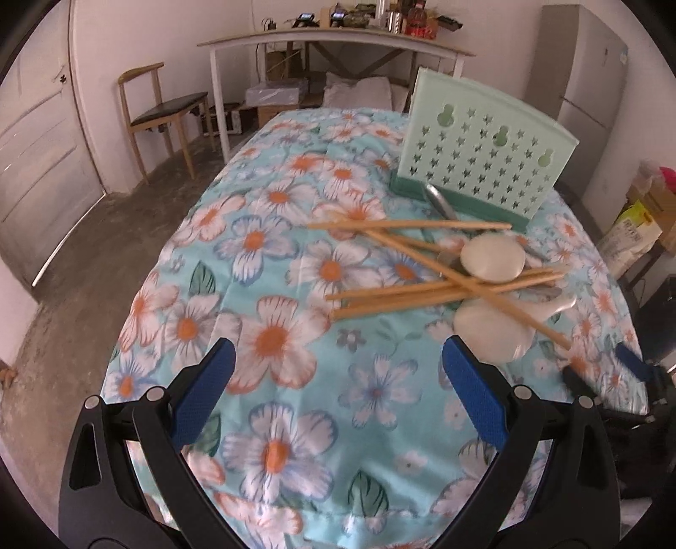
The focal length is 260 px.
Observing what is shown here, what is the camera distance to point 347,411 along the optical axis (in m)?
0.130

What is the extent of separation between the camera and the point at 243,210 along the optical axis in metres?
0.218

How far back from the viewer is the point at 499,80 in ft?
4.755

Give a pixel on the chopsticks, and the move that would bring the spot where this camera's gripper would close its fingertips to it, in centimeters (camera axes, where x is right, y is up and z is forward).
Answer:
(440,296), offset (7.3, 1.5, 4.8)

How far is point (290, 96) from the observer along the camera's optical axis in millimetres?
1097

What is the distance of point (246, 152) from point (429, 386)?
0.366m

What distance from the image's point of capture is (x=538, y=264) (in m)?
0.224

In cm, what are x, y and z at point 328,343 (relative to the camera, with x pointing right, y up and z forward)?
(-0.7, -4.6, 15.5)

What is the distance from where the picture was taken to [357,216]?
230mm

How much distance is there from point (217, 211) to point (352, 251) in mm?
132

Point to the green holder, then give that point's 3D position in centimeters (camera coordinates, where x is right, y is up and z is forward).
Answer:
[486,156], at (14.8, 11.3, 21.5)

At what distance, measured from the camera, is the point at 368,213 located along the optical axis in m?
0.231

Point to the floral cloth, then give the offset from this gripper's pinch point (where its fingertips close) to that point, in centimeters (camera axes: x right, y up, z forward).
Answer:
(296, 380), offset (-2.5, -3.0, 1.0)

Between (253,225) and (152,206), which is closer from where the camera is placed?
(253,225)

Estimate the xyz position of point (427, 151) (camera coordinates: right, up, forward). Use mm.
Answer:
(88, 118, 231)

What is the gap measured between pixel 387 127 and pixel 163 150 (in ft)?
5.383

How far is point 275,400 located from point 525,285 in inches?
8.69

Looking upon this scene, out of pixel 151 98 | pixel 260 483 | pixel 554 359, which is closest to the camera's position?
pixel 260 483

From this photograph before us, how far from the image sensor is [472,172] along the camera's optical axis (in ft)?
0.769

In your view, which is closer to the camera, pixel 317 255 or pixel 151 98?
pixel 317 255
